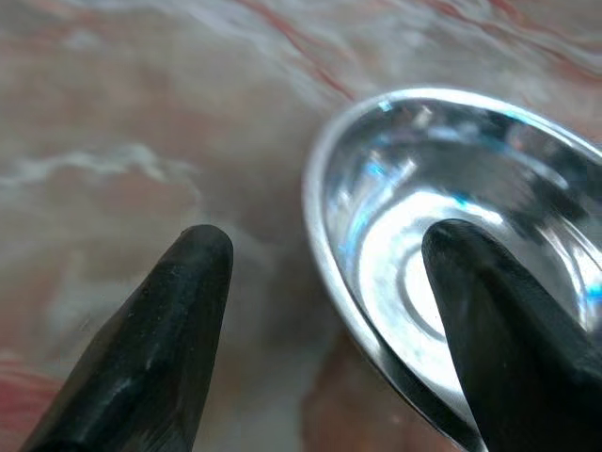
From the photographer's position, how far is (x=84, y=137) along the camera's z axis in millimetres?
167

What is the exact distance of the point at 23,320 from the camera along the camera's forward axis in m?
0.117

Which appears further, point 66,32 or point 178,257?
point 66,32

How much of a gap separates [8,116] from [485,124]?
0.206 meters

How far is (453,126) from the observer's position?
162mm

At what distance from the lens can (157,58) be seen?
0.212 meters

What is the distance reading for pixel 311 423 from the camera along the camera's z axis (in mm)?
117

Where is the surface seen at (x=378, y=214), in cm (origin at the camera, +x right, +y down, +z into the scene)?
(3.1, -0.5, 16.3)

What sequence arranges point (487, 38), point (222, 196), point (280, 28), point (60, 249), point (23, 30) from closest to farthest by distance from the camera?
1. point (60, 249)
2. point (222, 196)
3. point (23, 30)
4. point (280, 28)
5. point (487, 38)

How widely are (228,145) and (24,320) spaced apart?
0.349 feet

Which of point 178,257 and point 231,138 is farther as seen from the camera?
point 231,138

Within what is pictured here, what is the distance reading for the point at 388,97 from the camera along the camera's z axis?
147mm

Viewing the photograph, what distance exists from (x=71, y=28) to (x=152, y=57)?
0.049m

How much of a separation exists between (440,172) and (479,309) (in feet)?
0.351

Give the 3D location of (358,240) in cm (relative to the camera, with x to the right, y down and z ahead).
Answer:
(2.2, 0.6, 15.5)

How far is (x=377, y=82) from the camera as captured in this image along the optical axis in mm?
245

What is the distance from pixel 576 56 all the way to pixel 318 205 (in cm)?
36.7

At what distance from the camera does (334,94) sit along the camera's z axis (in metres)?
0.227

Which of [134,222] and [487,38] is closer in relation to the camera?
[134,222]

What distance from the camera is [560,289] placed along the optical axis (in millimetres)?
158

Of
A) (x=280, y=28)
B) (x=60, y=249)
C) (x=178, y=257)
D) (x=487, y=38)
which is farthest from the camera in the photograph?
(x=487, y=38)

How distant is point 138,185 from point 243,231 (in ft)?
0.159

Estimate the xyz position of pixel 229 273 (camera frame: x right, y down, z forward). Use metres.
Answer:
(-0.019, 0.012, 0.094)
